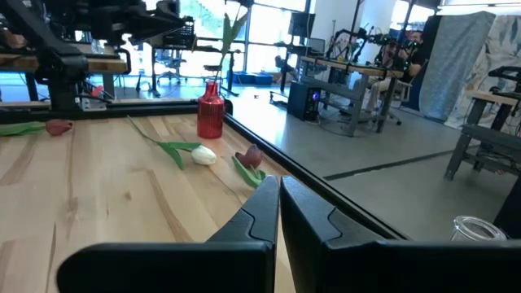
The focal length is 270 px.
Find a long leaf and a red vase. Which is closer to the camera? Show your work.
Long leaf: at (250, 179), depth ≈ 44.0 cm
Red vase: at (210, 111), depth ≈ 59.3 cm
Compare the depths: 44.0 < 59.3
Closer to the camera: long leaf
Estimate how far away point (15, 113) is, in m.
0.567
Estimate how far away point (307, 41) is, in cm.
396.7
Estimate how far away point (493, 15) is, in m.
3.859
